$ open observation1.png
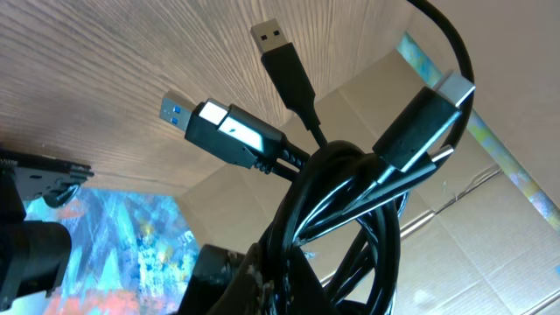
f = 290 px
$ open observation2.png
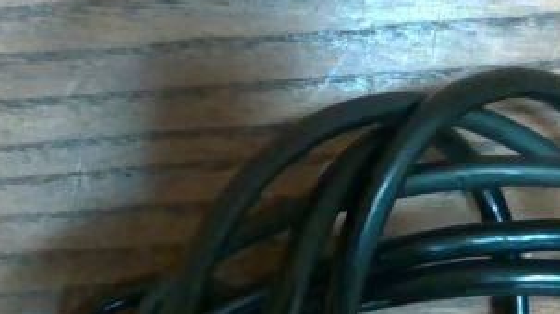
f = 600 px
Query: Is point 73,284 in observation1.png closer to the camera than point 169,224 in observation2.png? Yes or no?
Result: No
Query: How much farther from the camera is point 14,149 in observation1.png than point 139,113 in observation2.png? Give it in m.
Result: 0.244 m
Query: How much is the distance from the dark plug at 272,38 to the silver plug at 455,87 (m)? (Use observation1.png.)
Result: 0.071 m
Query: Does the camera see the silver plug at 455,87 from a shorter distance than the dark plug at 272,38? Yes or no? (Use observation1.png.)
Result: Yes
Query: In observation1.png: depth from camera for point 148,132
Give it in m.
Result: 0.477 m
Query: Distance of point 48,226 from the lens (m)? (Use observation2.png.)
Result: 0.106 m
